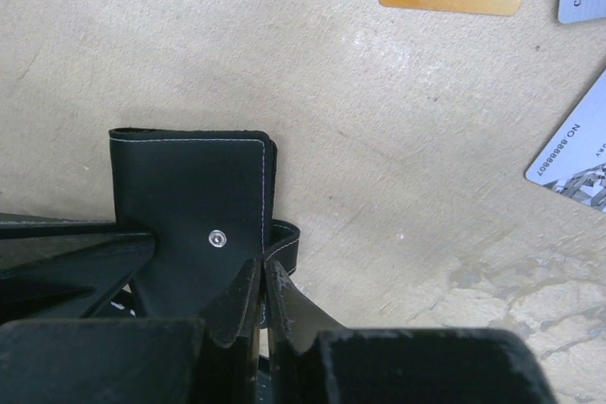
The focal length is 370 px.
remaining fingertip advance to the black card holder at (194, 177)? Answer in a sentence.
Answer: The forward offset of the black card holder from the gripper's fingertips along the tool axis is 0.041 m.
left or right for the black card holder
Answer in a sentence.
Answer: With respect to the fingers, the black card holder is located on the left.
What is the lateral distance, with direction, from the gripper tips to the silver VIP card at (575, 166)? Answer in a sentence.
Answer: The horizontal offset in the image from the tool tip to the silver VIP card at (575, 166) is 0.139 m to the right.
If we only count the gripper's forward direction, how far is the silver VIP card at (575, 166) from the fingertips? Answer in a sentence.
Answer: Along where the gripper points, the separation between its tips and the silver VIP card at (575, 166) is 0.041 m.
